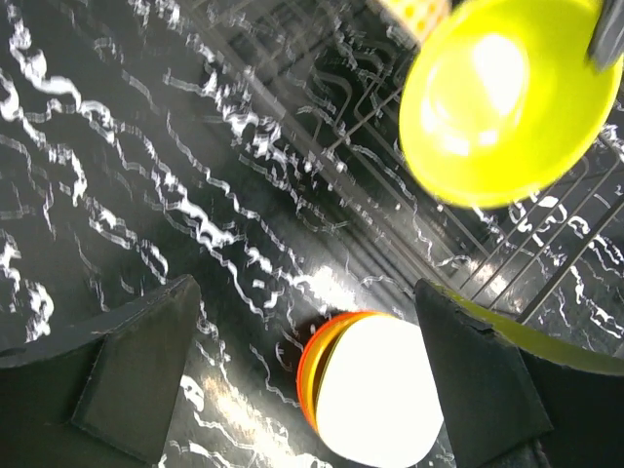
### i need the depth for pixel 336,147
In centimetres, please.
Approximately 40.3 centimetres.

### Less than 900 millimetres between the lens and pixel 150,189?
Yes

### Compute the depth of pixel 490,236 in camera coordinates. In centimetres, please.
The camera is 41.9 centimetres from pixel 490,236.

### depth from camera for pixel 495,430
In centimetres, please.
I'd estimate 8.7 centimetres.

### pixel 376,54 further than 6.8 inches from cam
Yes

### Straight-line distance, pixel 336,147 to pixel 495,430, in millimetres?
I get 346 millimetres.

